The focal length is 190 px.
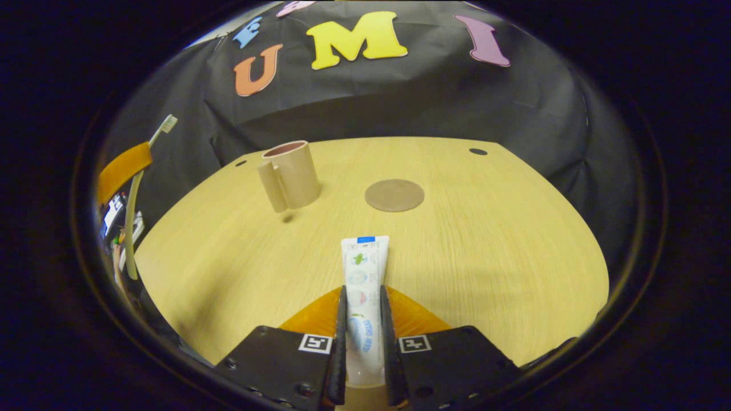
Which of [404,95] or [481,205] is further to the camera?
[404,95]

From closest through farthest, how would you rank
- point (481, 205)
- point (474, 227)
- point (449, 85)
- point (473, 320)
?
point (473, 320), point (474, 227), point (481, 205), point (449, 85)

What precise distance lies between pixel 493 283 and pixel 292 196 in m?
0.30

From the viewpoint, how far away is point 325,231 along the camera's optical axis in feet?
0.77

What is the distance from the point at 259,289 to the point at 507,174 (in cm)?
50.1

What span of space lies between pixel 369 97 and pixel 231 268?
0.65 meters

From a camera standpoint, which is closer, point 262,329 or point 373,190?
point 262,329

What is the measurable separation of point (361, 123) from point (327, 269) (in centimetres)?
58.6

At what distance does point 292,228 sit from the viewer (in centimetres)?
24.4

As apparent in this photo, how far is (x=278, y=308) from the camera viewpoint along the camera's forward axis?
0.14m

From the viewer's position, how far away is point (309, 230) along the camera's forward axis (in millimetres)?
237

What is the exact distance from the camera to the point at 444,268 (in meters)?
0.17

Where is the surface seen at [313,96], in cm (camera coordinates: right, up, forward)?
(-20.2, 48.6, 54.0)

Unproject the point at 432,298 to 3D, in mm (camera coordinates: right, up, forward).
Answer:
(61, -92, 142)

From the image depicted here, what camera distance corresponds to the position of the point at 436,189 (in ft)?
0.93

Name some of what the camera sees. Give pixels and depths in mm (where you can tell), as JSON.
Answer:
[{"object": "cup", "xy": [290, 173], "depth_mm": 253}, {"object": "toothbrush", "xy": [132, 202]}, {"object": "toothpaste", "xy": [363, 286]}, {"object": "desktop", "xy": [485, 256], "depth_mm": 167}, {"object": "coaster", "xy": [395, 194], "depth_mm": 279}]

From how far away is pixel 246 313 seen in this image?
135mm

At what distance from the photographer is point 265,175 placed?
0.21 m
